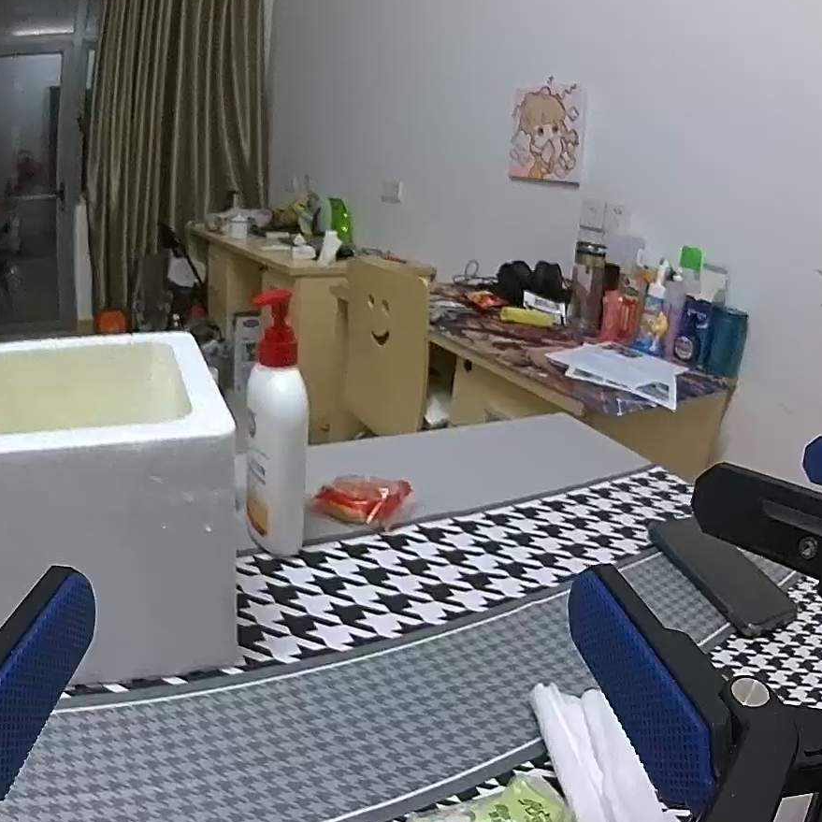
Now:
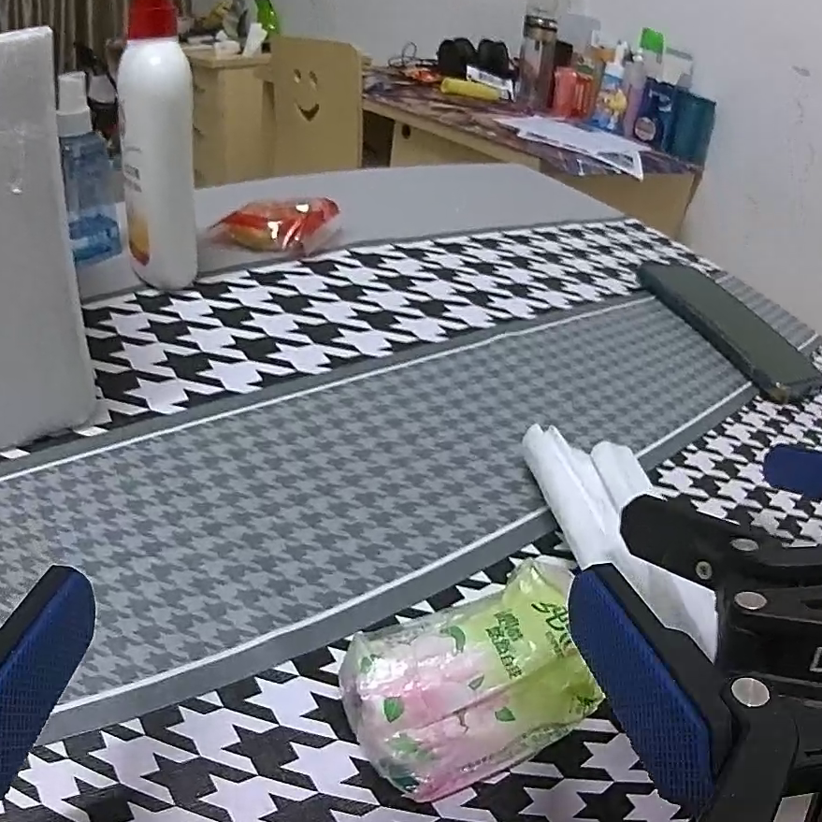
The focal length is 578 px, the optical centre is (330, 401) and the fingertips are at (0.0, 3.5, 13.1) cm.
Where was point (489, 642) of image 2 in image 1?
[490, 820]
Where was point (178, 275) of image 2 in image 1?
[288, 546]
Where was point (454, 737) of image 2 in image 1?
out of view
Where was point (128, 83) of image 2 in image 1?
[258, 401]
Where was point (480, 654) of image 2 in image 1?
out of view
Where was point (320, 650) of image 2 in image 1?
[388, 821]
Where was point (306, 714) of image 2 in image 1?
out of view
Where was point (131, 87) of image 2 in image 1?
[261, 405]
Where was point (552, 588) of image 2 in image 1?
[533, 791]
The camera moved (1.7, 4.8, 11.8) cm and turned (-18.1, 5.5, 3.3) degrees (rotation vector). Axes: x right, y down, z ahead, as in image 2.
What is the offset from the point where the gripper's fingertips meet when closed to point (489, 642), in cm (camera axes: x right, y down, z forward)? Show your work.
Match in image 1: (490, 820)
Lens distortion: too large to triangulate
Depth by eye ≈ 14.0 cm
Right of the camera ≈ 4.2 cm
Down from the camera ≈ 6.4 cm
From the fingertips = (right, down, depth) - fingertips = (4.2, 6.4, 14.0) - (0.0, 3.5, 13.1) = (4.2, 2.9, 0.9) cm
If I closed now, would that point be between the fingertips? no
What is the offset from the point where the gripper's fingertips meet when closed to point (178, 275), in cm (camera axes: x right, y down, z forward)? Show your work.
Match in image 1: (288, 546)
Lens distortion: too large to triangulate
Depth by eye ≈ 32.4 cm
Right of the camera ≈ -8.9 cm
Down from the camera ≈ -7.4 cm
From the fingertips = (right, down, depth) - fingertips = (-8.9, -7.4, 32.4) - (0.0, 3.5, 13.1) = (-8.9, -10.9, 19.3) cm
If I closed now, would that point be between the fingertips? no
